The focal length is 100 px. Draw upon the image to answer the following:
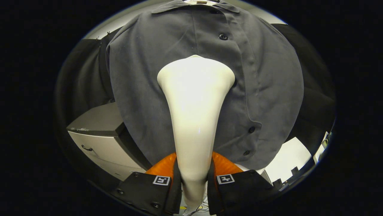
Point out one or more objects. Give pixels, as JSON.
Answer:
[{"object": "hanging grey shirt", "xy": [144, 89]}, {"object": "cabinet", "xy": [98, 135]}, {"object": "steamer", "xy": [194, 114]}]

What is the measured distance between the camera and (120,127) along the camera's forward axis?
0.147m

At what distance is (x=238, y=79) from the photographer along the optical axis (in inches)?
5.25

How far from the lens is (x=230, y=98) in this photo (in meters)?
0.142
